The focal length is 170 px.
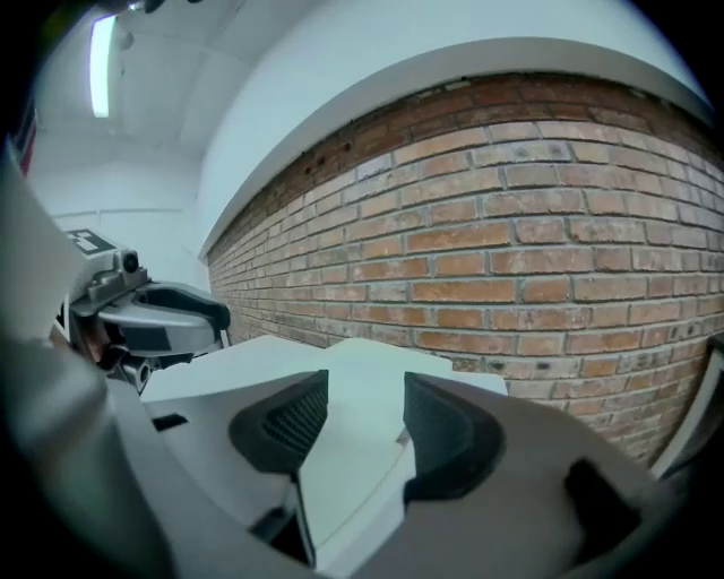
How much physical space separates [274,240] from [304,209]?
0.847 feet

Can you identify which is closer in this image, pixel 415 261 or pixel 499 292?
pixel 499 292

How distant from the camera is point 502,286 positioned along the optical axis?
30.3cm

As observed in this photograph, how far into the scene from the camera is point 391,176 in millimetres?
401

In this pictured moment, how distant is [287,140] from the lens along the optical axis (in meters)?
0.433

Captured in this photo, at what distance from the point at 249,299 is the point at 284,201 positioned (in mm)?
692

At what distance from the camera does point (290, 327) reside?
2.436ft

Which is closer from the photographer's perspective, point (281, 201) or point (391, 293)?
point (391, 293)

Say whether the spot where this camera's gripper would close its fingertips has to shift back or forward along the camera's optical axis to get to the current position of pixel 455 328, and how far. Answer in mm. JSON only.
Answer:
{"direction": "forward", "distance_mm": 261}

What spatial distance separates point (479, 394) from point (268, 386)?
0.317 feet

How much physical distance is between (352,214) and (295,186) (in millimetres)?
348

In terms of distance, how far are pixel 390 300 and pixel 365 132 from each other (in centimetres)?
51.5

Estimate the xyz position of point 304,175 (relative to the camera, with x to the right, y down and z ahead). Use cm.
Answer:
(-24.3, -44.7, 57.7)

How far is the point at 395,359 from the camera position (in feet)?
0.969

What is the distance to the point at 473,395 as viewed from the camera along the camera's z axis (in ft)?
0.211

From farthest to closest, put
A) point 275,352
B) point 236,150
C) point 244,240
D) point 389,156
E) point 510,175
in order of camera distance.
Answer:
point 244,240
point 236,150
point 275,352
point 389,156
point 510,175

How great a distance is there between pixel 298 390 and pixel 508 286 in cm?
40.1

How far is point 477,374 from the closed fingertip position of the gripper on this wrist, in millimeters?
314

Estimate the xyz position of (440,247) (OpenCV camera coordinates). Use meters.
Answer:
(0.168, -0.097, 0.365)

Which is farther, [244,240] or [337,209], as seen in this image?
[244,240]

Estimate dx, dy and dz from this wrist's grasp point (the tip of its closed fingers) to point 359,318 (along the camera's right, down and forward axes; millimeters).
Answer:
(-16, 34, 408)

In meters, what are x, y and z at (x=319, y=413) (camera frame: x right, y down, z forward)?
(-0.027, 0.072, 0.085)

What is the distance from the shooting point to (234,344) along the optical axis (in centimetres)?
141.8

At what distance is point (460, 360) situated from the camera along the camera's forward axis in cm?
36.6

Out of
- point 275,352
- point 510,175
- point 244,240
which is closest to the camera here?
point 510,175

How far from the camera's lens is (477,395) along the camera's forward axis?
0.064 metres

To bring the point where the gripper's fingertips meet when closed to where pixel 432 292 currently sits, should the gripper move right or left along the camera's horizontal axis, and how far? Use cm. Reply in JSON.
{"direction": "right", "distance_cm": 16.2}
